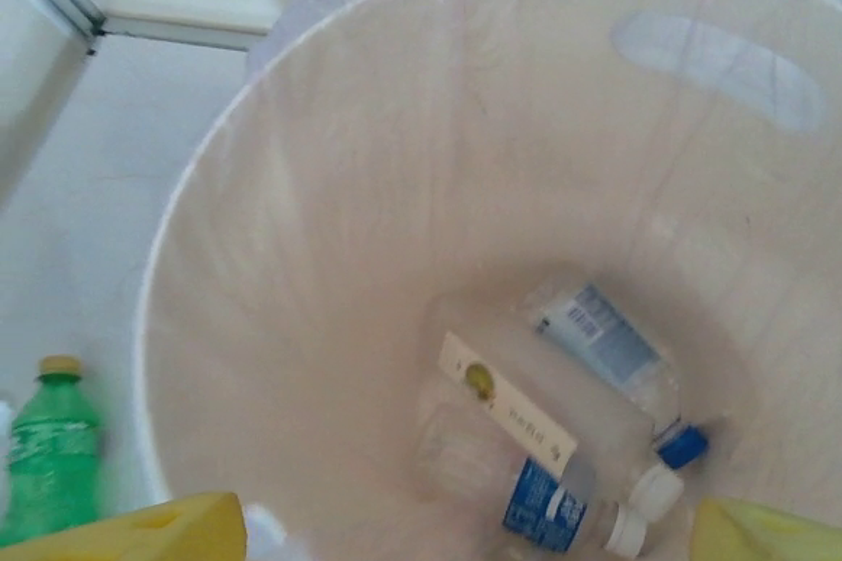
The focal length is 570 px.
When the blue cap near (690, 442) is dragged toward the photo's centre, which side of it trails, right or left?
a. right
b. left
a. right
Turn this picture through a half turn: is the blue cap near (690, 442) then on the right or left of it?
a. right
b. left
b. left
